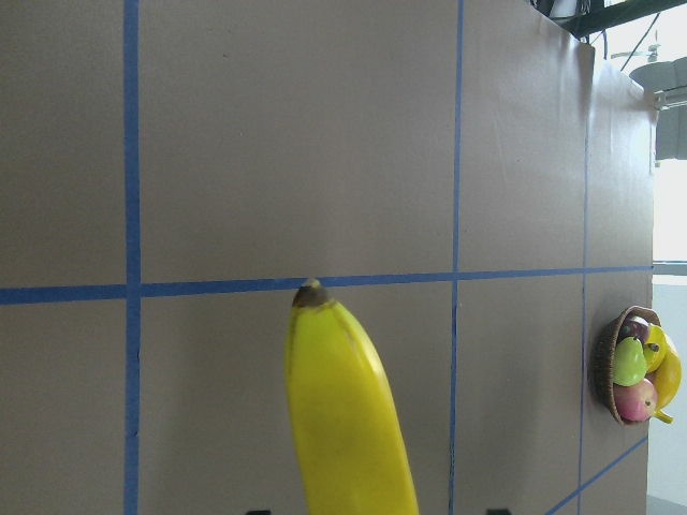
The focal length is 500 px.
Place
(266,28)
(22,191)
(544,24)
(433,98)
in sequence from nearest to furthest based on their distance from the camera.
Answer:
(22,191)
(266,28)
(433,98)
(544,24)

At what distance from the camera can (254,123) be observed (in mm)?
418

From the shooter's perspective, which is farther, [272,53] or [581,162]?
[581,162]

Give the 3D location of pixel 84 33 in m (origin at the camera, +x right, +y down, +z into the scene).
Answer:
(-0.171, -0.149, 0.327)

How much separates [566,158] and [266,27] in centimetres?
59.8

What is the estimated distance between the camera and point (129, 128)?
348 mm

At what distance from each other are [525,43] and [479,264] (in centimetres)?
34.3

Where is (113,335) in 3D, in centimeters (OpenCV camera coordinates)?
(-15.9, 5.2, 34.4)

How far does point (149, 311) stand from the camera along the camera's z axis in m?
0.36

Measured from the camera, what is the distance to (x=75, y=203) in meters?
0.33

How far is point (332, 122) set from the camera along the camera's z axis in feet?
1.56

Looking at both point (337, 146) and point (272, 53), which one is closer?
point (272, 53)

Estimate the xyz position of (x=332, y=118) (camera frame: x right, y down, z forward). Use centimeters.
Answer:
(-1.1, -13.5, 47.6)

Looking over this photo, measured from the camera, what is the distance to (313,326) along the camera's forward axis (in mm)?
181

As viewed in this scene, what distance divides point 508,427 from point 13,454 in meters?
0.61

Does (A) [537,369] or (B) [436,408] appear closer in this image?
(B) [436,408]

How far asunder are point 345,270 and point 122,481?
0.26 meters

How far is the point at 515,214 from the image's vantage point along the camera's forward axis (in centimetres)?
71.8

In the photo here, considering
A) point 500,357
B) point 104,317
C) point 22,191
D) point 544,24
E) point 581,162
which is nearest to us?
point 22,191

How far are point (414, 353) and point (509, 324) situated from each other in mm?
212

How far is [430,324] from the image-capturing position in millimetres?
590

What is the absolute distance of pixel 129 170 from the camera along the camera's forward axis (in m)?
0.35

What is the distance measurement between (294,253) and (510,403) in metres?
0.45
